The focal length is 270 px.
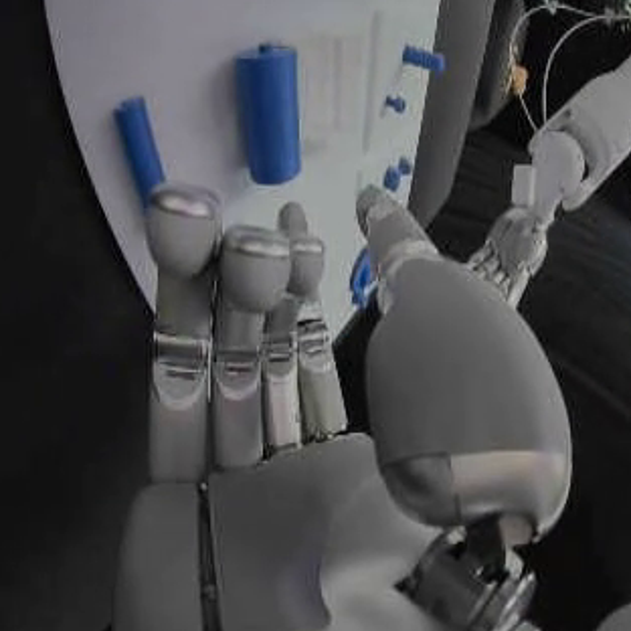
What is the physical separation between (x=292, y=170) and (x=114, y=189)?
3.51 inches

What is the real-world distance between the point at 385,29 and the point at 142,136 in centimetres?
20.6

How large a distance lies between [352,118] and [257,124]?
0.118 meters

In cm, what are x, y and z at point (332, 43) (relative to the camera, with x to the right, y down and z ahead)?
(0.8, -14.7, 14.8)

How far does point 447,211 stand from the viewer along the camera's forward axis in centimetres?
143.1

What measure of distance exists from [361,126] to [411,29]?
0.108 metres

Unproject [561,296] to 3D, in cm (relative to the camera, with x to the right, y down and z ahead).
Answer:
(129.6, -5.0, 107.6)

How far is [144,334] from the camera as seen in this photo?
0.149 m

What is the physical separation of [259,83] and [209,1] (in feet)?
0.138

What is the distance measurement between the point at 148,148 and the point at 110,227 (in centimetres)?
4.0

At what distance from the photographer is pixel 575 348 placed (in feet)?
2.966

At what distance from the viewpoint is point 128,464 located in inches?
6.95

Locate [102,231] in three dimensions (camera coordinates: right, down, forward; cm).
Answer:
(-10.2, -2.9, 10.6)

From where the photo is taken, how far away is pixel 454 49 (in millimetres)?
311

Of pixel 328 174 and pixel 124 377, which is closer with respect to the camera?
pixel 124 377

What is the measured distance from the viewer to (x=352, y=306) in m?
0.405

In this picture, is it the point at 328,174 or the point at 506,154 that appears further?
the point at 506,154

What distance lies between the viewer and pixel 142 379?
162mm

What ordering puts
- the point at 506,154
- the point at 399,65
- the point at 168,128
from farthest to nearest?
1. the point at 506,154
2. the point at 399,65
3. the point at 168,128

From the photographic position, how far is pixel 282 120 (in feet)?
0.394

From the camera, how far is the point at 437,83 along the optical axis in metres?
0.320

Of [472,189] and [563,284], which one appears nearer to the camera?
[563,284]

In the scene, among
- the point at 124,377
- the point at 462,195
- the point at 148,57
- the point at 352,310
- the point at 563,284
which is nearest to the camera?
the point at 148,57
